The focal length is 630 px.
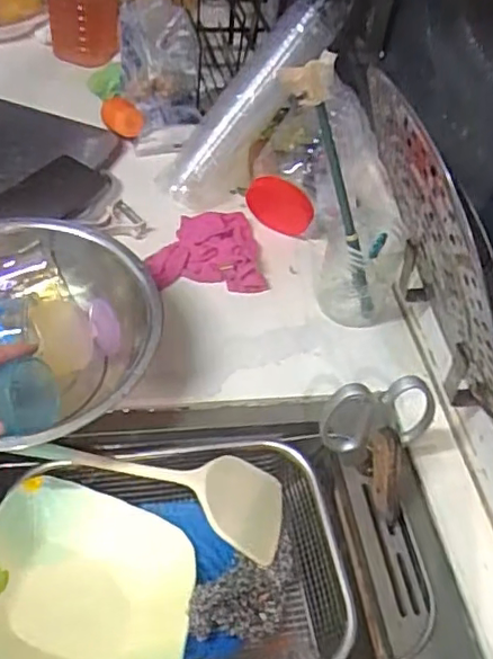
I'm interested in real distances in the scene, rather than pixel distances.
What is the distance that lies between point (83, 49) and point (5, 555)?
1.012 m

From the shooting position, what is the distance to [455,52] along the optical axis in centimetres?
89.0

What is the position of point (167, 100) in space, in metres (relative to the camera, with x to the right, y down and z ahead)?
(-0.124, -0.357, 0.970)

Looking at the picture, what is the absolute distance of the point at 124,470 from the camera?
601 millimetres

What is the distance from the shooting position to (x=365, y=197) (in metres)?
0.901

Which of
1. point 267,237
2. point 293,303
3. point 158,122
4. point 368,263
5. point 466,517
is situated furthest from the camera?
point 158,122

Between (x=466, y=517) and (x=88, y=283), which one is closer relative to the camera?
(x=466, y=517)

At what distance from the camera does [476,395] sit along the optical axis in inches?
24.08

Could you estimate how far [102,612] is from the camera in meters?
0.541

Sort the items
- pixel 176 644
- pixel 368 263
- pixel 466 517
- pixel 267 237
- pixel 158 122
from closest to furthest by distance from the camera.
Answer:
pixel 176 644, pixel 466 517, pixel 368 263, pixel 267 237, pixel 158 122

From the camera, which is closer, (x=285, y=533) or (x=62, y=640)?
(x=62, y=640)

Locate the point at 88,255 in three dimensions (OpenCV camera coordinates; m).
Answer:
(-0.177, -0.083, 0.701)

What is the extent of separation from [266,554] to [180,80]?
734mm

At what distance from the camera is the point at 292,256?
33.04 inches

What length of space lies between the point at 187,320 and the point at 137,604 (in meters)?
0.290

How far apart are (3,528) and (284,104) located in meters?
0.647

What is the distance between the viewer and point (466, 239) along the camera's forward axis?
1.378 feet

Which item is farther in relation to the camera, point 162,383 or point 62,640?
point 162,383

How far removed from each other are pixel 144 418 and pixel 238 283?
21.4 centimetres

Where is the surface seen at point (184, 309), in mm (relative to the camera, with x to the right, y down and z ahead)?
(-72, -23, 721)

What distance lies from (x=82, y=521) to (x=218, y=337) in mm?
237

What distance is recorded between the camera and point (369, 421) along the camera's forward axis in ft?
1.869

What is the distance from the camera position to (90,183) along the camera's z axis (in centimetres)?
85.4
